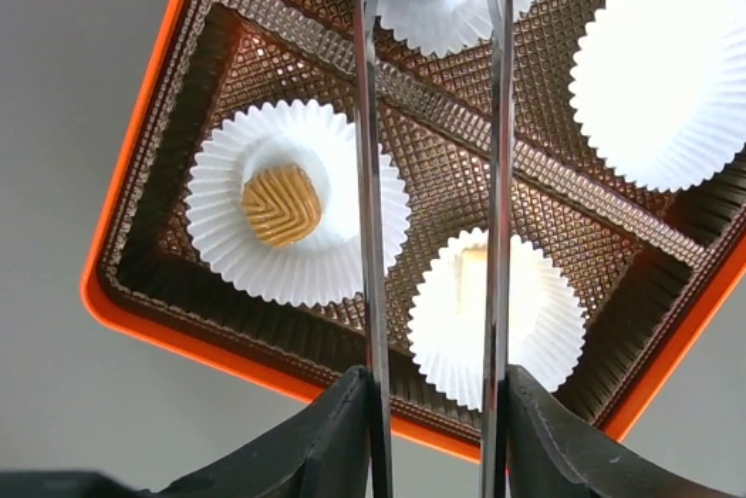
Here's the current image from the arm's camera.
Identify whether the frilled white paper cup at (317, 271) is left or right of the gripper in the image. Looks like left.
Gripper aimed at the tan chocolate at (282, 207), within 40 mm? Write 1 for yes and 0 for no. 0
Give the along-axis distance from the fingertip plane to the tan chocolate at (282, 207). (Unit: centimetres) I'd say 7.9 cm.
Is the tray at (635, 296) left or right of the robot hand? It's right for the tray at (635, 296).
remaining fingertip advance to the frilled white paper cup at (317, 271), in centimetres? 6.5 cm ahead.
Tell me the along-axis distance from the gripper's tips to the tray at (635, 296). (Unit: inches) The tray at (635, 296): 2.9 in.
